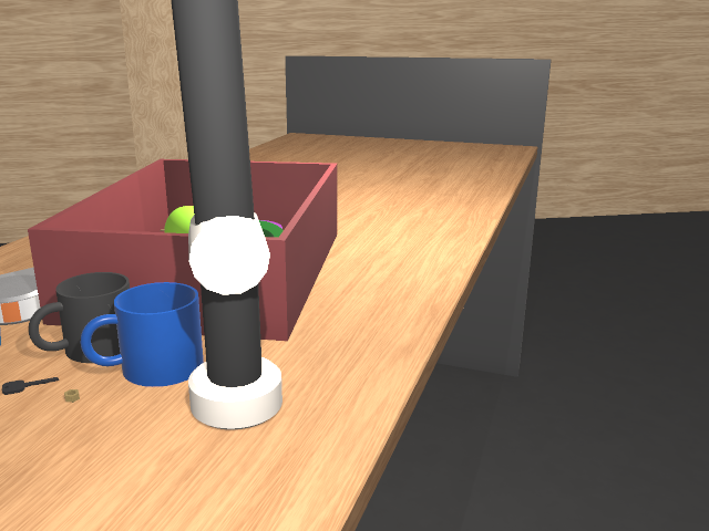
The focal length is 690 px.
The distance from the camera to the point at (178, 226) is 98.1 cm.
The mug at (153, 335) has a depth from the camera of 65.7 cm.
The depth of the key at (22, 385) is 66.8 cm.
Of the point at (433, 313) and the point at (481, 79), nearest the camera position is the point at (433, 313).
